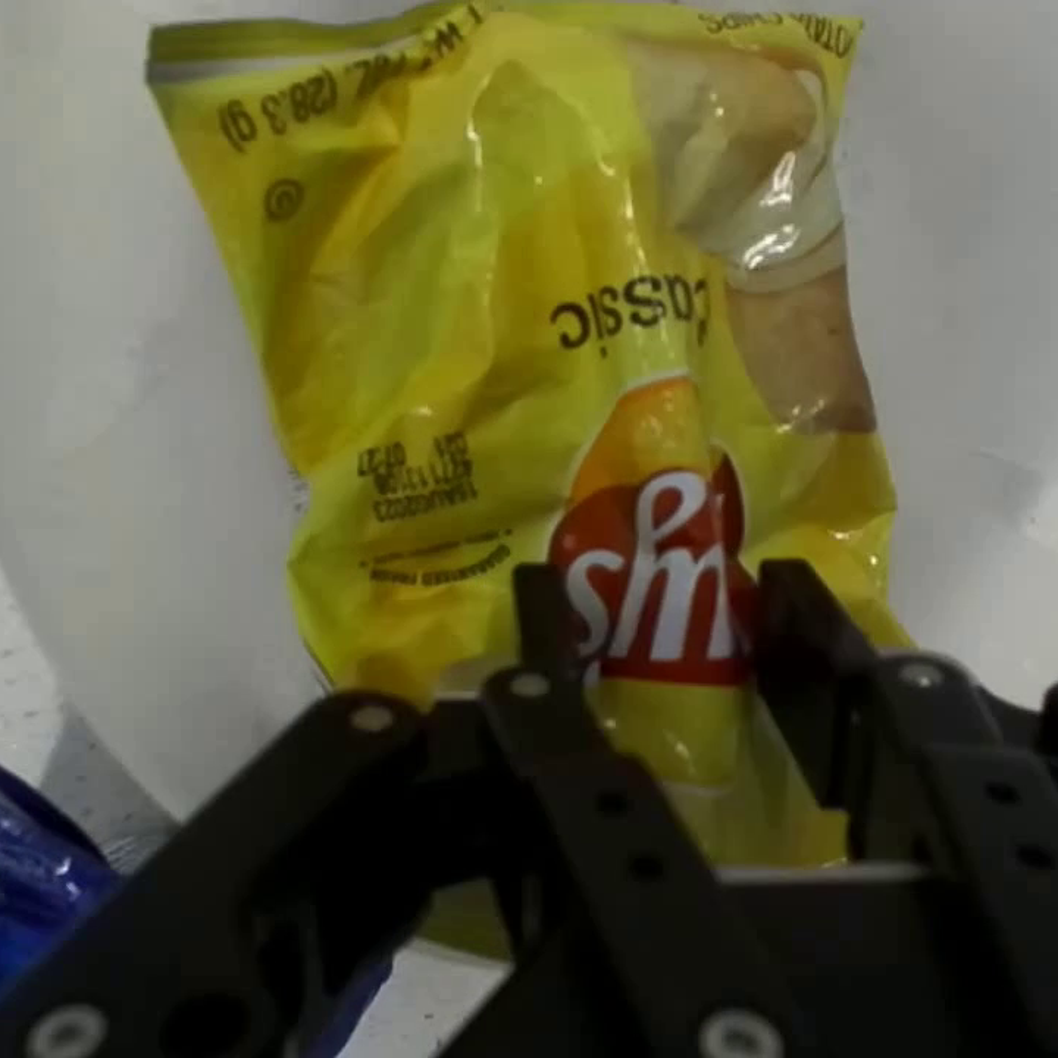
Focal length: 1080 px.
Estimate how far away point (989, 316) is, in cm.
23.4
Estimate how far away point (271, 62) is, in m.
0.144
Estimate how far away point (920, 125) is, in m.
0.212
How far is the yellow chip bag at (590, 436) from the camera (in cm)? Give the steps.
Real size ≈ 8.9 cm
Edges: (287, 461), (872, 414)
Size in pixels = sqrt((872 - 287)^2 + (461 - 414)^2) = 587 px
Depth = focal length * real size / size in pixels = 1080 * 8.9 / 587 = 16.4 cm
